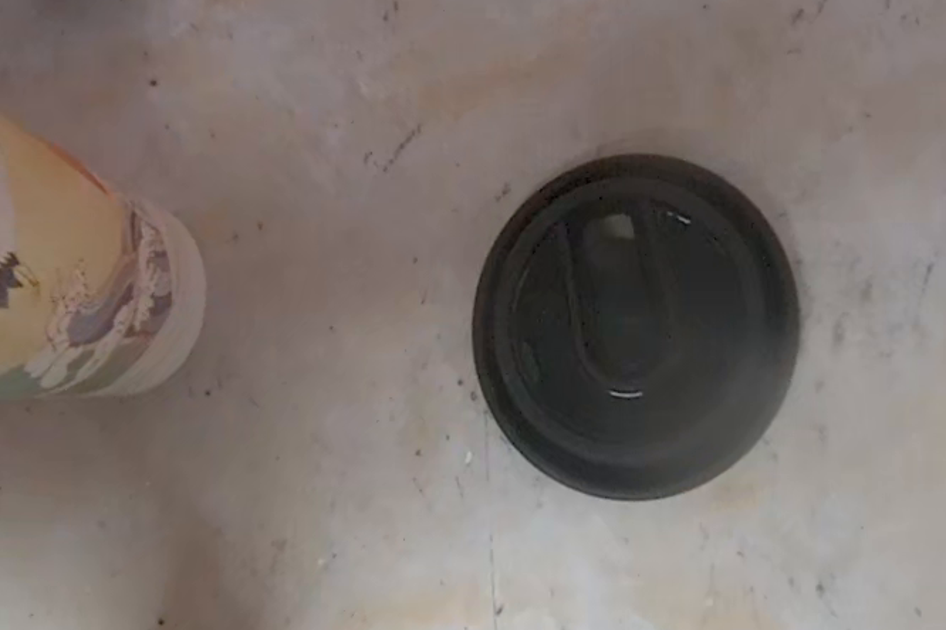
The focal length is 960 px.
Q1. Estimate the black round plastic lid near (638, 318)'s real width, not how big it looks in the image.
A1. Around 8.7 centimeters.

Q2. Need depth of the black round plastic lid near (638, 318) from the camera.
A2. Around 25.9 centimeters.

